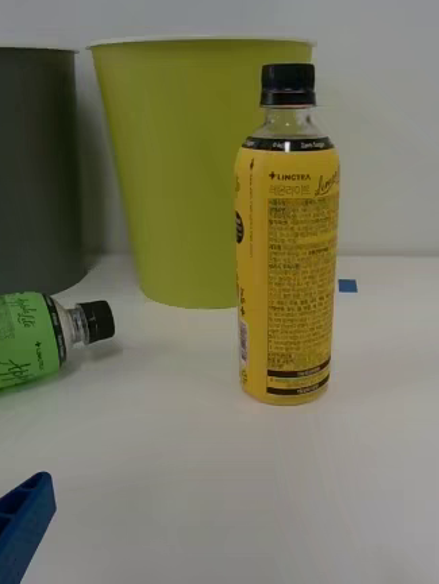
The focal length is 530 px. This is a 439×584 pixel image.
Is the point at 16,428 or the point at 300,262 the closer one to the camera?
the point at 300,262

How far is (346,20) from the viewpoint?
556 millimetres

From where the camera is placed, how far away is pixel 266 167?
29.2cm

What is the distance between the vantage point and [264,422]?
33.3 cm

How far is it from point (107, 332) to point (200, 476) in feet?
0.518

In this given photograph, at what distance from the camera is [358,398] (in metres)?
0.355

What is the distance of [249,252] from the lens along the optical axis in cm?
31.8

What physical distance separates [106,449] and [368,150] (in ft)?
1.489

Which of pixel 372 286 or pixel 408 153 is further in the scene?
pixel 408 153

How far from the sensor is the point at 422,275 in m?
0.578

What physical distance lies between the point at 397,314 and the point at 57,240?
34.1 cm

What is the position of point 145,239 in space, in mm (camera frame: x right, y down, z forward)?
(-69, -49, 506)

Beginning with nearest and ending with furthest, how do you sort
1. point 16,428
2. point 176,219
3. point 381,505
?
1. point 381,505
2. point 16,428
3. point 176,219

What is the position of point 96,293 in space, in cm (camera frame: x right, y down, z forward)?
(-12.6, 0.2, 55.5)

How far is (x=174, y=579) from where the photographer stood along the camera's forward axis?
0.227m

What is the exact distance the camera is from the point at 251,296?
327 mm

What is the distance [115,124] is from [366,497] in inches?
14.32

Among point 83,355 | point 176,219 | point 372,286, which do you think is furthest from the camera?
point 372,286

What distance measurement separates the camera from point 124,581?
22.7cm

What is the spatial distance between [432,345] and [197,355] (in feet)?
0.631

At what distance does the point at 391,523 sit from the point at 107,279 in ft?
1.383

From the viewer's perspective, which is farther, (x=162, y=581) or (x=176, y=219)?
(x=176, y=219)

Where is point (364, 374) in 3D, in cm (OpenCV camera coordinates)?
(10.7, 6.1, 38.4)
